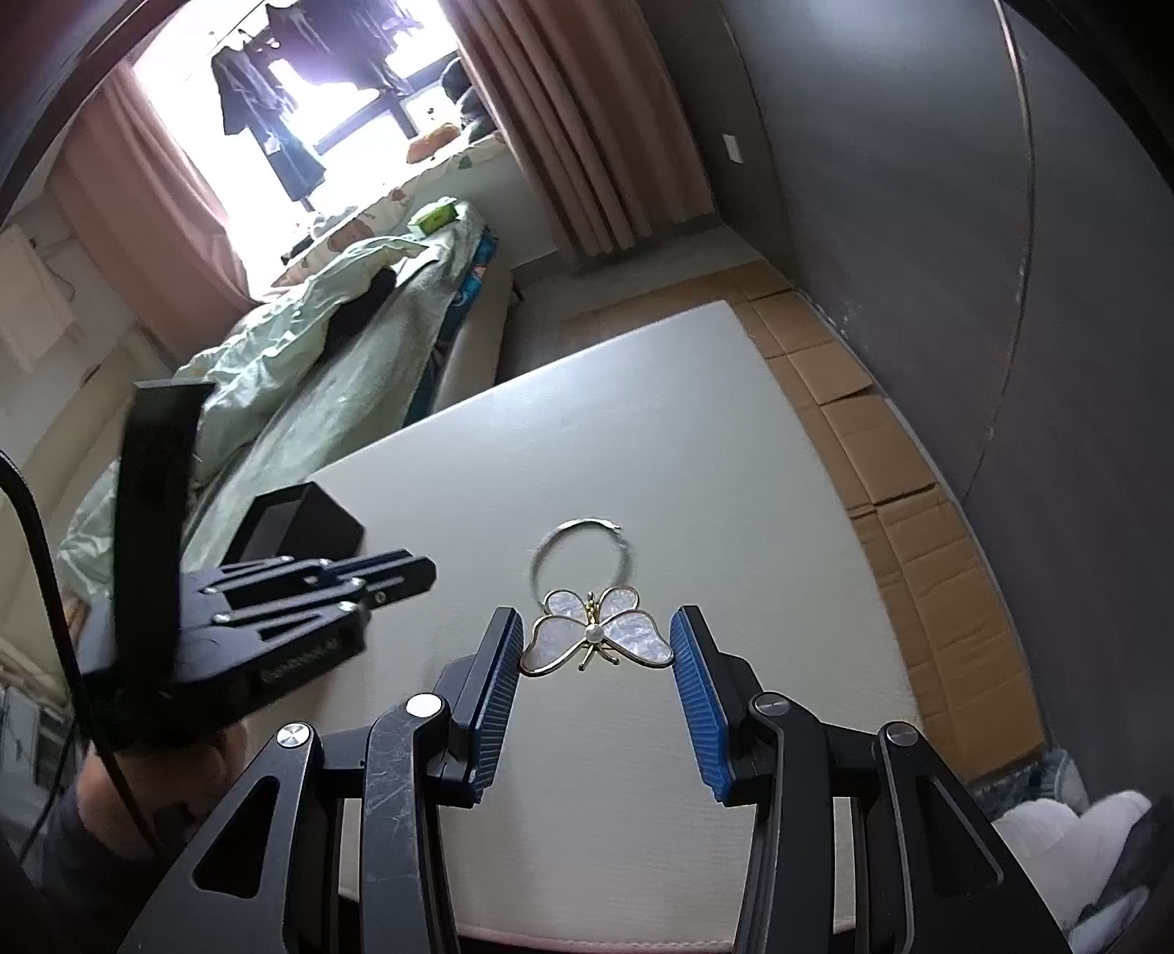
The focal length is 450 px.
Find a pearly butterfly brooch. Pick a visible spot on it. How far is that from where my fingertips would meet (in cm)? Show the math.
Where the fingertips would meet: at (596, 631), depth ≈ 12.9 cm
Pearly butterfly brooch: at (605, 624), depth ≈ 11.7 cm
Forward = object depth − fingertip depth = 11.7 − 12.9 = -1.2 cm
Right of the fingertips ≈ 0.2 cm
Down from the fingertips ≈ -0.5 cm
Distance = √(forward² + right² + down²) = √((-1.2)² + 0.2² + (-0.5)²) = 1.3 cm
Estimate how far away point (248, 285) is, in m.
1.282
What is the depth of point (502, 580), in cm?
22.3
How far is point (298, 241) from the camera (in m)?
1.637
